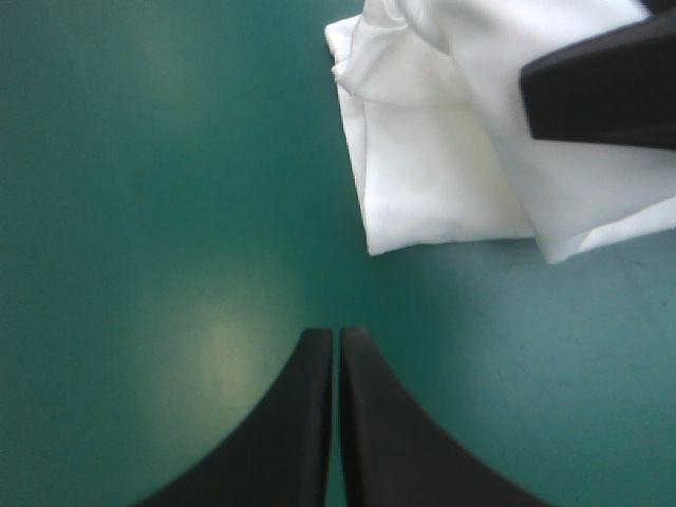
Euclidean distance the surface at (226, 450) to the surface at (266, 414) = 1.1 cm
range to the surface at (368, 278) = 30.5 cm
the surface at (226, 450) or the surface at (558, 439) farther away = The surface at (558, 439)
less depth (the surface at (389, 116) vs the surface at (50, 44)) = The surface at (389, 116)
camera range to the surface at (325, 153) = 31.2 cm
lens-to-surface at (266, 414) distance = 8.1 cm
